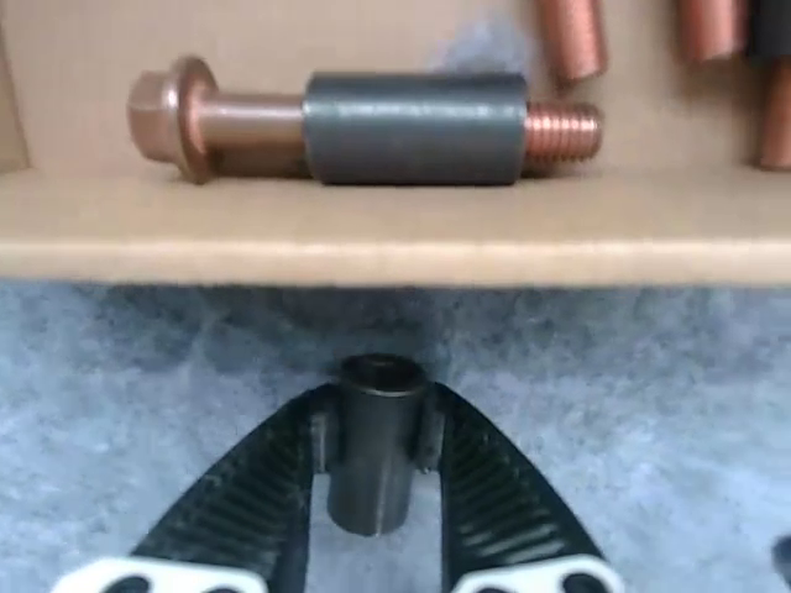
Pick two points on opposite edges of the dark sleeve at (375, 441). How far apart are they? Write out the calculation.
Real size ≈ 3.7 cm
Endpoints: (366, 535), (384, 355)
Apparent size = √((384 − 366)² + (535 − 355)²) = 181 px
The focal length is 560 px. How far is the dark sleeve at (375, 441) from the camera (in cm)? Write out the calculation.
Depth = focal length × real size ÷ apparent size = 560 × 3.7 ÷ 181 = 11.4 cm
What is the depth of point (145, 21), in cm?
9.5
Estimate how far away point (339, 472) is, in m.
0.11
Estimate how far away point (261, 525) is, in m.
0.08
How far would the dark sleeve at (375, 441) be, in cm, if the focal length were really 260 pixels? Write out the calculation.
Depth = focal length × real size ÷ apparent size = 260 × 3.7 ÷ 181 = 5.3 cm
